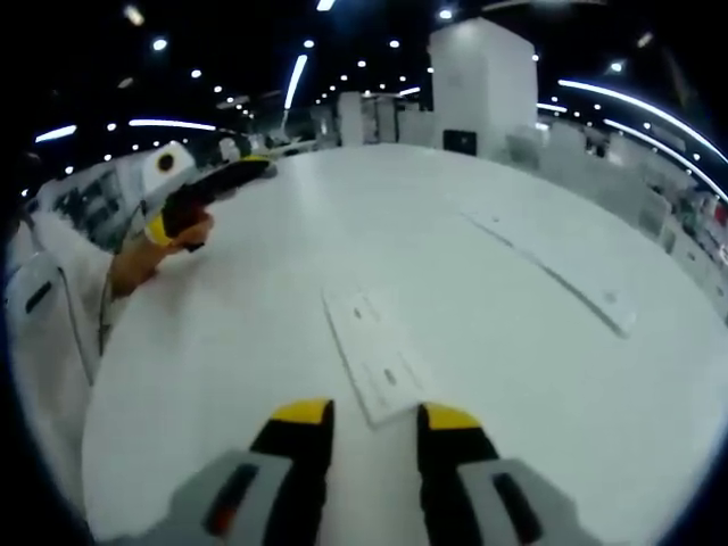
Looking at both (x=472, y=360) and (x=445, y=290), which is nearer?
(x=472, y=360)

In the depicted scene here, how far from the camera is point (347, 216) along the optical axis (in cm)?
35.6

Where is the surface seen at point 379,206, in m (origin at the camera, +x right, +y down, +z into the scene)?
(0.009, -0.145, 0.382)

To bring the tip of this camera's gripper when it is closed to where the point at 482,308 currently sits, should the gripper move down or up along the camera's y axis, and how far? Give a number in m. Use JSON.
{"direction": "up", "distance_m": 0.042}

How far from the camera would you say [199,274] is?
0.874 ft

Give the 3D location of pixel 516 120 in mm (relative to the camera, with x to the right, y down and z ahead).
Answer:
(1492, -1810, 1660)

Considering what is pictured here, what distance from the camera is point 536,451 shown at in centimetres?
9.1

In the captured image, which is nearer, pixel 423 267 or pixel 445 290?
pixel 445 290

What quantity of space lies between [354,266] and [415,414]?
0.162 m

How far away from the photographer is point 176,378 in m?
0.143

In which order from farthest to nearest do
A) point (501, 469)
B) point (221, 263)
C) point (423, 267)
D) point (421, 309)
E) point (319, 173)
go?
point (319, 173) > point (221, 263) > point (423, 267) > point (421, 309) > point (501, 469)

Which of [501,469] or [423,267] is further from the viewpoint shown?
[423,267]

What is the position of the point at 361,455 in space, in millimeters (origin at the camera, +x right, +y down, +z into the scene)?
(-7, 87, 107)

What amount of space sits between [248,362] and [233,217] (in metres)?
0.415

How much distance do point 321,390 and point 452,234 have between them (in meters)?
0.240

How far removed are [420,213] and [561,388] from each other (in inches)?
11.90

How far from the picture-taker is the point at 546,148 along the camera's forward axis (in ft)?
5.118

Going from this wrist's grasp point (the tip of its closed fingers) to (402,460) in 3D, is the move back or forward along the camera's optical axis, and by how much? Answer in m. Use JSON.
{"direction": "back", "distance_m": 0.024}

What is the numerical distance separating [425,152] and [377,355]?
1.100 meters

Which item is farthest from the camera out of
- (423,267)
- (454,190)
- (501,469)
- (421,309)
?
(454,190)

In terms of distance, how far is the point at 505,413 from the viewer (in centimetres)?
11.5

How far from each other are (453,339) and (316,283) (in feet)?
0.445

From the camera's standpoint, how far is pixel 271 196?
52.8 cm

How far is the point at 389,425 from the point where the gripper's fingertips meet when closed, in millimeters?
21

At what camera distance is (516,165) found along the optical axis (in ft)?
6.244

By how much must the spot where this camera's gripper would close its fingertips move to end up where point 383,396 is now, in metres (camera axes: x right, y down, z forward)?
(-0.005, 0.007, 0.008)

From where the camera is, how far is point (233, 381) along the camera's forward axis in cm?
14.5
